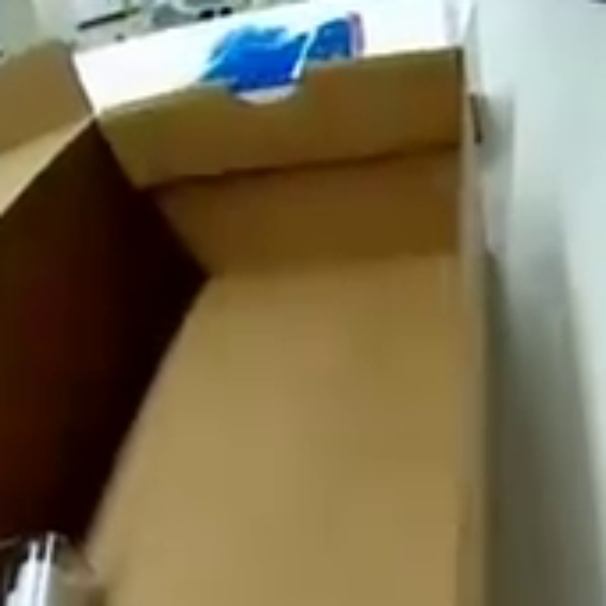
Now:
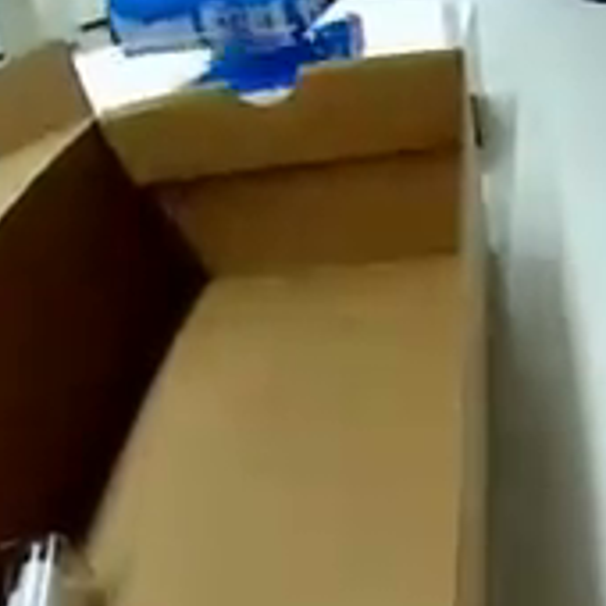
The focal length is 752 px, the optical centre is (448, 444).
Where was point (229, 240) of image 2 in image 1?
[228, 240]
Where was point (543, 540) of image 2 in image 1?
[544, 541]
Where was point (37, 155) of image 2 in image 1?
[36, 153]
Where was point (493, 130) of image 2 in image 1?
[492, 129]
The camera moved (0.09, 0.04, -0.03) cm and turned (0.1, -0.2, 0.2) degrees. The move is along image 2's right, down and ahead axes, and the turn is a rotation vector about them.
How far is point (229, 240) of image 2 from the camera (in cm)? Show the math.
Match in image 1: (228, 240)
Lens distortion: too large to triangulate
Depth: about 30.4 cm
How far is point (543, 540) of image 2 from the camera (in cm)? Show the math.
Match in image 1: (544, 541)
Lens distortion: small
With the camera's turn undone = (544, 541) rotated by (-0.1, 0.2, -0.2) degrees = (547, 542)
Disparity in x = 547 - 543 = 4 px, too small to triangulate
Depth: about 21.4 cm
